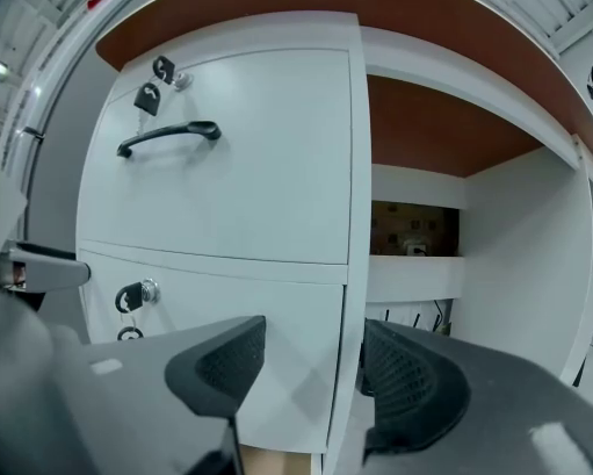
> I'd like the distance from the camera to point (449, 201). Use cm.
about 46.1 cm
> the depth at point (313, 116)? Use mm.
about 103 mm
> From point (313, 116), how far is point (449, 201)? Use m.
about 0.620 m
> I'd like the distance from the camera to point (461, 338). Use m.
about 0.407 m
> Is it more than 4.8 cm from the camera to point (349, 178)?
yes
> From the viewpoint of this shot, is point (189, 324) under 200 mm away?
yes
